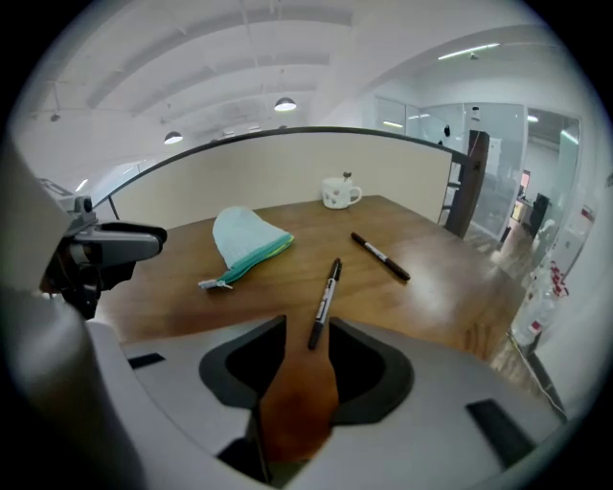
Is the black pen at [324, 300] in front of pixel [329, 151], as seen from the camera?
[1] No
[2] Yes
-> 2
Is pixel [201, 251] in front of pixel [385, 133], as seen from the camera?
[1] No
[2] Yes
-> 2
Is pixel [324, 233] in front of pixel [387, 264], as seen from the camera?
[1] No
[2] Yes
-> 1
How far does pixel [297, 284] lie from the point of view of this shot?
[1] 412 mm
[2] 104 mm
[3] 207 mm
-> 3
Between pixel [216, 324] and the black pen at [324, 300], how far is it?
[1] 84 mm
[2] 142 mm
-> 2
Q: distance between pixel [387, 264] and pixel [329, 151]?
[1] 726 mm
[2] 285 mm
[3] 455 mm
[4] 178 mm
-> 3
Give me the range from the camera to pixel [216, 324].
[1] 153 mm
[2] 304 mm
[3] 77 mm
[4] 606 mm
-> 1
